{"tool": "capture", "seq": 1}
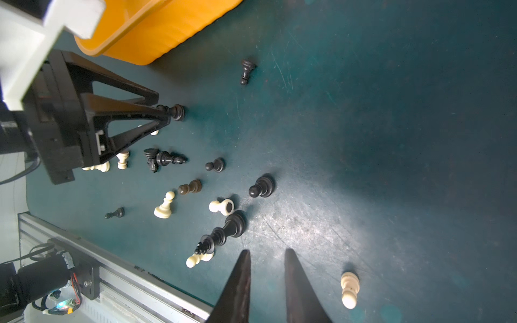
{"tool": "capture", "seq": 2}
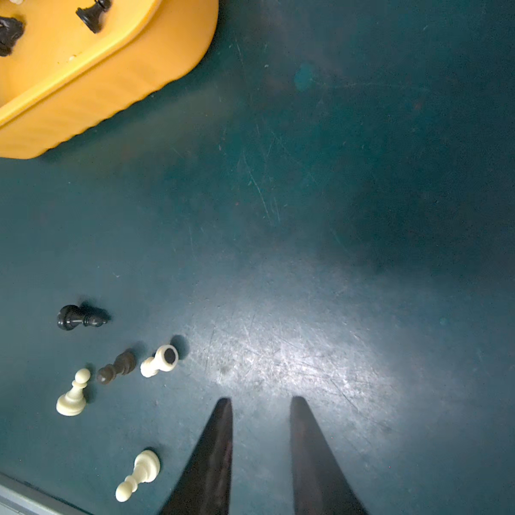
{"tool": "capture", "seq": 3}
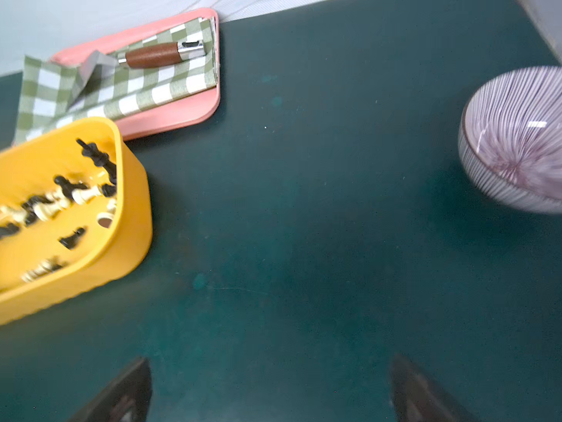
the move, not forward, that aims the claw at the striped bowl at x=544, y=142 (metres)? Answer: right 0.235 meters; up 0.049 meters
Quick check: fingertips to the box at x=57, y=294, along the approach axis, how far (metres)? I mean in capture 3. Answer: 0.130 meters
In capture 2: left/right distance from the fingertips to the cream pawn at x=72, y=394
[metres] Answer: left 0.155 meters
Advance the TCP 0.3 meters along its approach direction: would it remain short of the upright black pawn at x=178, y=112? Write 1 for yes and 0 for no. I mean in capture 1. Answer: 0
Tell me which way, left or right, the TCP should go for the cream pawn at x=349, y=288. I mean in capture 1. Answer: right
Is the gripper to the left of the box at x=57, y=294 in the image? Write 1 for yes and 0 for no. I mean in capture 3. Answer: 0
